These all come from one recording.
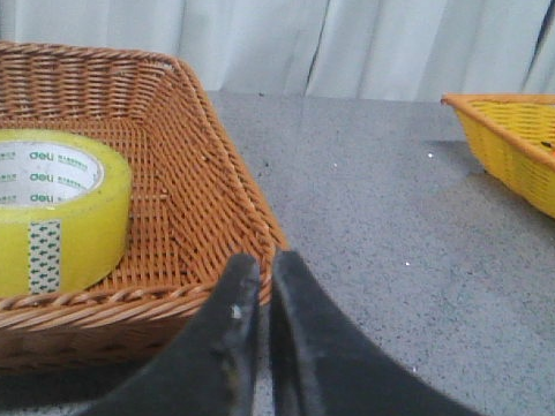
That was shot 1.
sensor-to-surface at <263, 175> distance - 497 millimetres
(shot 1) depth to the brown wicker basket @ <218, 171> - 361 millimetres
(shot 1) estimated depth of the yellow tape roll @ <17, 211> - 273 millimetres
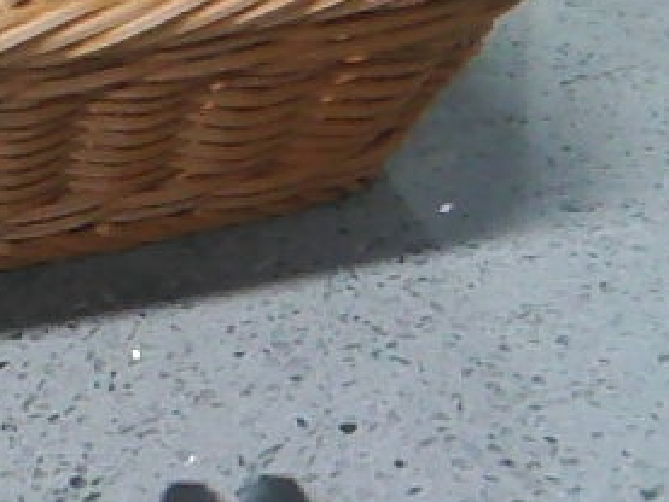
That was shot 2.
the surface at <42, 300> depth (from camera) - 228 millimetres
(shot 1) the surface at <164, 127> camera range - 462 millimetres
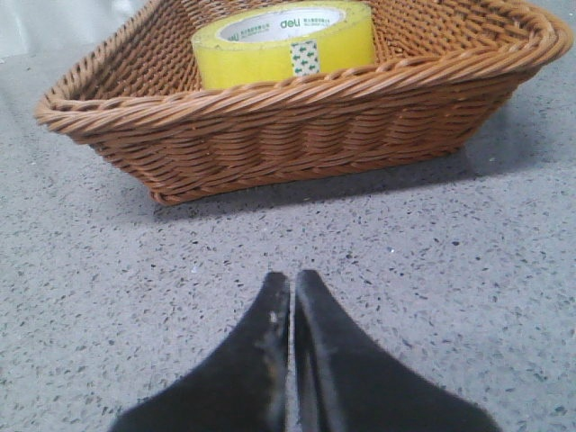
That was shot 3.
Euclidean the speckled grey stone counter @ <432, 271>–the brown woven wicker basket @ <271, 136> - 92 millimetres
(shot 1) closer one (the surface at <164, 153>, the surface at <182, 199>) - The surface at <182, 199>
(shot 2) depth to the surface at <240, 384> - 206 millimetres
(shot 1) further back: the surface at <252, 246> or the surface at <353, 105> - The surface at <353, 105>
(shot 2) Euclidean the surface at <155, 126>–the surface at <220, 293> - 37 millimetres
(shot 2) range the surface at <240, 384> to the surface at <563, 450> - 55 millimetres
